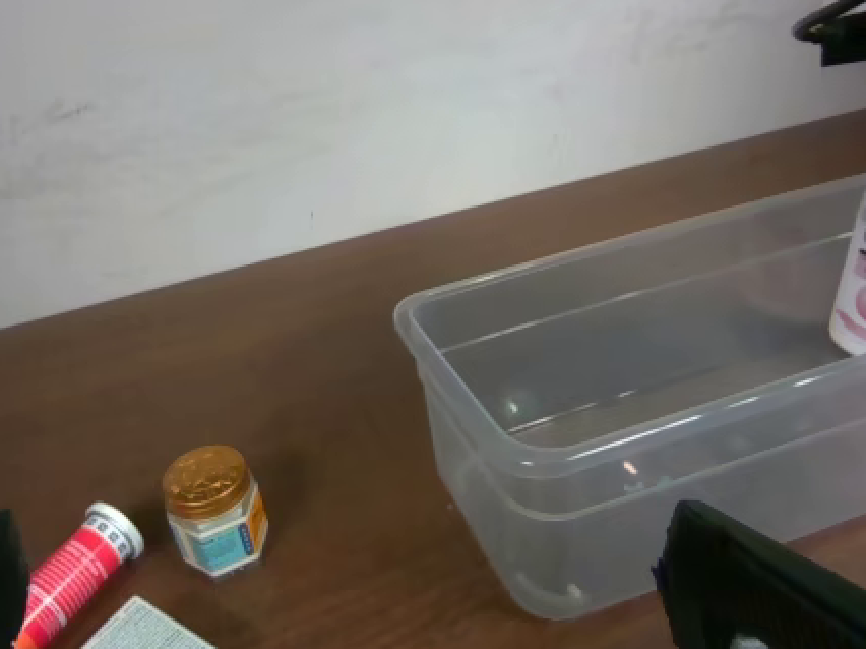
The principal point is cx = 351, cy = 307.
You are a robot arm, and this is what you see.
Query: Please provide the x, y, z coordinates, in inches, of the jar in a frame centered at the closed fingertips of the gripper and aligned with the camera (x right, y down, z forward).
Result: [-2.4, 1.8, 7.9]
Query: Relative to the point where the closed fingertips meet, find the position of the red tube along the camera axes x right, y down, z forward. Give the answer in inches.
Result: [-4.5, 3.0, 8.4]
